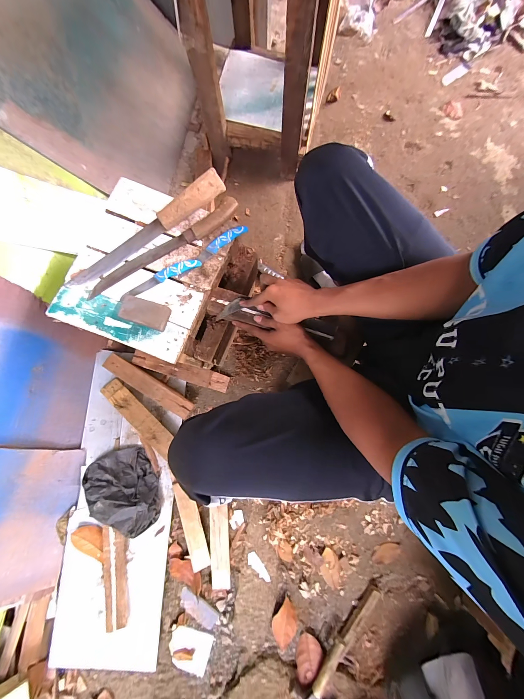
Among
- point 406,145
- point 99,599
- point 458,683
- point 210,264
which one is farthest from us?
point 406,145

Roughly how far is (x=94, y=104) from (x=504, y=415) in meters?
1.221

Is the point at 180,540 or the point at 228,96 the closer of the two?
the point at 180,540

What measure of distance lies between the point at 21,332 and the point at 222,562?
2.793 feet

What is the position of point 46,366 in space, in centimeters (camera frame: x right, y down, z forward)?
(-60.6, 4.7, 72.4)

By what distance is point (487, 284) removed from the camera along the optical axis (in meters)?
0.319

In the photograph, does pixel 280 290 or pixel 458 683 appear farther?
pixel 458 683

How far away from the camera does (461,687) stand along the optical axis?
60.2cm

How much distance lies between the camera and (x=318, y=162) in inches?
17.36

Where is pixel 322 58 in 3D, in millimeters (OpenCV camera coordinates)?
(171, -818, 725)

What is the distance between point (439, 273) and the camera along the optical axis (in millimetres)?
379

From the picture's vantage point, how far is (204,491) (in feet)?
1.109

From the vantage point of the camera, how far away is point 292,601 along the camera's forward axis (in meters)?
0.765

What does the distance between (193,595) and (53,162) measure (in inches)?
52.70

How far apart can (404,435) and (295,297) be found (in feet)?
0.899

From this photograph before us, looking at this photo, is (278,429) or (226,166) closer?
(278,429)

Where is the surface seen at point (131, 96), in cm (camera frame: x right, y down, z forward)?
(-44.4, -86.1, 87.8)

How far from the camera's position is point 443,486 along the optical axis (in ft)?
0.728

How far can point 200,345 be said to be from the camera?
599mm

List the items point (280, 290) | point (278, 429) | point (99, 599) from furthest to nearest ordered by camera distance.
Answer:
point (99, 599) > point (280, 290) > point (278, 429)

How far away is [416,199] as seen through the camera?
3.342 ft

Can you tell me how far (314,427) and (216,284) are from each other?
37.0 cm

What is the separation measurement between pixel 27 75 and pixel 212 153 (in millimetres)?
530
